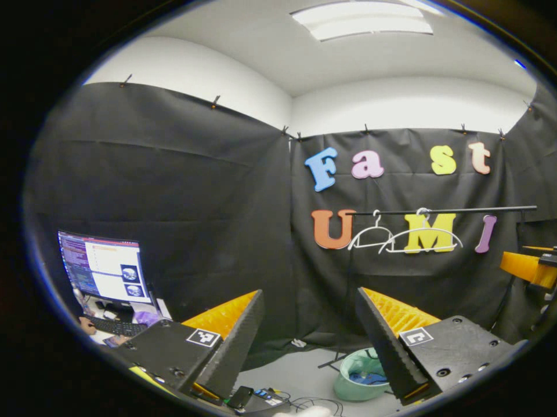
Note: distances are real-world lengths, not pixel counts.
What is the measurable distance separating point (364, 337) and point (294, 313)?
1.756ft

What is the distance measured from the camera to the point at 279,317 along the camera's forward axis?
101.3 centimetres

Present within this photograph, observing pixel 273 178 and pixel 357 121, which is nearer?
pixel 273 178

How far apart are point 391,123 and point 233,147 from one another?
1212 mm

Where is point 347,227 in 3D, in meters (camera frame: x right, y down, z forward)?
(0.410, 0.128, 1.040)

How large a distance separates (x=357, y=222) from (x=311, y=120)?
140.0cm

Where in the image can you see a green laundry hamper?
(347, 387)

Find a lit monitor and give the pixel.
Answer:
[104,268]

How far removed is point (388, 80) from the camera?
1.333 m

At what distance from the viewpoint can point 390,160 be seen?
951 millimetres

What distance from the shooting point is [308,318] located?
104.9 centimetres

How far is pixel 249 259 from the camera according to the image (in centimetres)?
95.4

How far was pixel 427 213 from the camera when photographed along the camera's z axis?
499mm

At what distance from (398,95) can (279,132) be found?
139.2 centimetres

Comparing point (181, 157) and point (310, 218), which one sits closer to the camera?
point (181, 157)

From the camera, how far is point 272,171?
3.755 ft

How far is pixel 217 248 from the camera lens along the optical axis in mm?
832

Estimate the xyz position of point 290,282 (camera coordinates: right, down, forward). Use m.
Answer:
(0.063, 0.559, 1.135)

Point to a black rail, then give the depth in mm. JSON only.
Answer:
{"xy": [441, 211], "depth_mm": 440}

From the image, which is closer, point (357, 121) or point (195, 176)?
point (195, 176)
